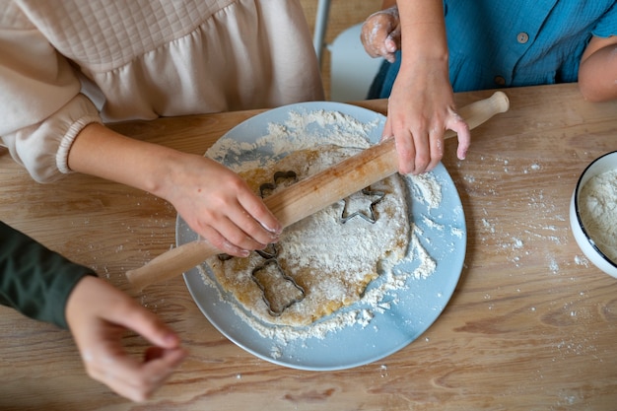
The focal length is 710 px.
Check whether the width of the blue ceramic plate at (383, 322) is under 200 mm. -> no
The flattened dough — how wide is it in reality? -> roughly 215 mm
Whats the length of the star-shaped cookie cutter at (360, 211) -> Somewhere around 58 mm.
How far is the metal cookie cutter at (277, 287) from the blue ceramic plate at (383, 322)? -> roughly 116 mm
